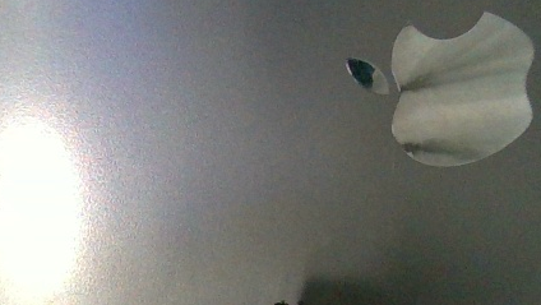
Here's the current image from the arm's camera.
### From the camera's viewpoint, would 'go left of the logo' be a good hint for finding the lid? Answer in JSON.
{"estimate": "yes"}

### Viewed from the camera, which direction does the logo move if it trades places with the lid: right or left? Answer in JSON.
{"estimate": "left"}

